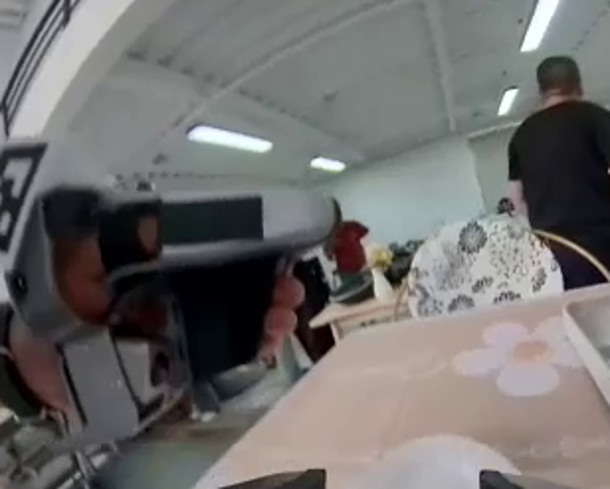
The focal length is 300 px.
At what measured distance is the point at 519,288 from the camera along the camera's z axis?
0.629 m

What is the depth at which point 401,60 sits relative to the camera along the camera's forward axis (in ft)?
9.947

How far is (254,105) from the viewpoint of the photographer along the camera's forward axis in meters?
3.234

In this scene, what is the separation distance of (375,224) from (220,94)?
13.023 ft

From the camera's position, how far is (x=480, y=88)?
12.437ft

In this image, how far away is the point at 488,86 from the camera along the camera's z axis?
373.2 centimetres

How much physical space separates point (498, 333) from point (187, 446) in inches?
102.61

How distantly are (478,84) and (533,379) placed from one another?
472.1 centimetres

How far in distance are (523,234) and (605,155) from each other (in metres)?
0.507

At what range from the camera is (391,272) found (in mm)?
1853

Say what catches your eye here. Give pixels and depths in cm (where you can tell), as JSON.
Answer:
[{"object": "black shirt", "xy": [577, 163], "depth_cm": 76.2}, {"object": "plate", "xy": [436, 476]}]

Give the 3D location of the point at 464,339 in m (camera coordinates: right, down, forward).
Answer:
(0.204, 0.118, 0.336)

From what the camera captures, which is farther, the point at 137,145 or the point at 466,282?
the point at 137,145

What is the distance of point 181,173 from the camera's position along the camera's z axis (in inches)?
172.55

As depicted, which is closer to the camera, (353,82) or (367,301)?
(367,301)

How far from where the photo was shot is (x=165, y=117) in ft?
9.736

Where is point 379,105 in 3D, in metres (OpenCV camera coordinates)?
(0.915, -1.925, 4.043)

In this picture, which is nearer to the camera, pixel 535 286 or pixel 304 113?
pixel 535 286
